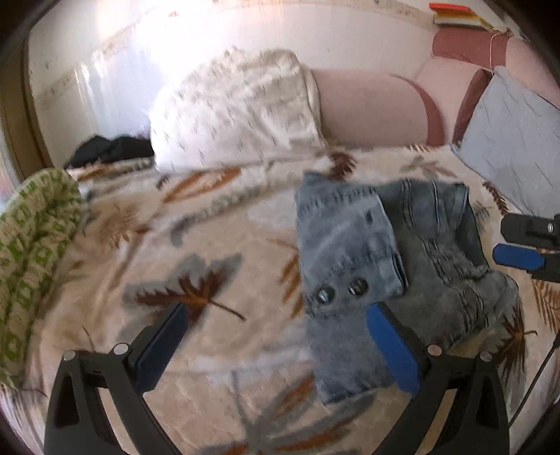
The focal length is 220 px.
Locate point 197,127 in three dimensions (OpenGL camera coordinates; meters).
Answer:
(-0.157, 0.226, -0.366)

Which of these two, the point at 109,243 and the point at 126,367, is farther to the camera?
the point at 109,243

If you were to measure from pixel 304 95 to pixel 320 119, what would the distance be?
70 millimetres

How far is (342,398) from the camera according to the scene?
105 mm

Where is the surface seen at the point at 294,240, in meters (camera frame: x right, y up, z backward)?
(0.022, 0.000, -0.255)

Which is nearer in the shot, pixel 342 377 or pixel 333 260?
pixel 342 377

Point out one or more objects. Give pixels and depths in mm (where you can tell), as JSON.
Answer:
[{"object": "pale blue pillow", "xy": [511, 139]}, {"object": "green-patterned cloth", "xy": [31, 245]}, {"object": "pants", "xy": [378, 252], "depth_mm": 146}, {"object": "white pillow", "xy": [234, 112], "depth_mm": 355}, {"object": "pink bolster", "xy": [370, 108], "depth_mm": 436}, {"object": "bed", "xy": [217, 245], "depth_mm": 259}]

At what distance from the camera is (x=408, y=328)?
75 millimetres

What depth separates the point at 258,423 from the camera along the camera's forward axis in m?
0.114

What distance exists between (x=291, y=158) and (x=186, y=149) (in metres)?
0.215

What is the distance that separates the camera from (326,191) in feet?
0.694

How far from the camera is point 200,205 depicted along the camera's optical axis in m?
0.323

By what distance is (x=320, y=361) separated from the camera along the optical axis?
128 mm

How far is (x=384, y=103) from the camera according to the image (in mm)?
430

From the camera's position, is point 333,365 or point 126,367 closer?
point 126,367

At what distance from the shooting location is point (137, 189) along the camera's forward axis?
39.6 cm

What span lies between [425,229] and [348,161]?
0.251 meters

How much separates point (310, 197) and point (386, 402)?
0.200 meters
